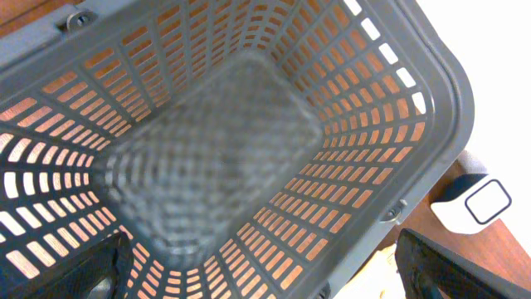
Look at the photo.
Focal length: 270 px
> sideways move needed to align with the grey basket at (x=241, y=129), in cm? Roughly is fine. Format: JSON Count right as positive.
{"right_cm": -4}
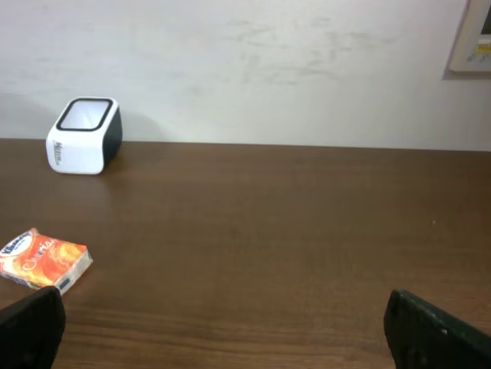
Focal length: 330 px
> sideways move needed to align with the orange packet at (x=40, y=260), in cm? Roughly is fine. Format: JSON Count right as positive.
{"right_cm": -17}
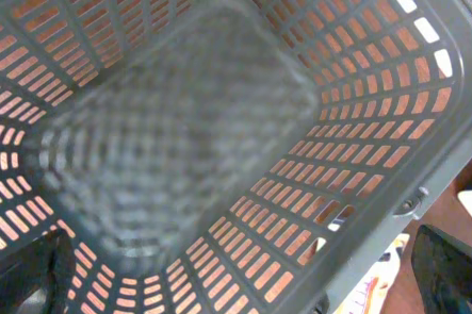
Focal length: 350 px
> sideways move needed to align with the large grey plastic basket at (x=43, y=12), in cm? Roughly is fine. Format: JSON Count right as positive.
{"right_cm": -14}
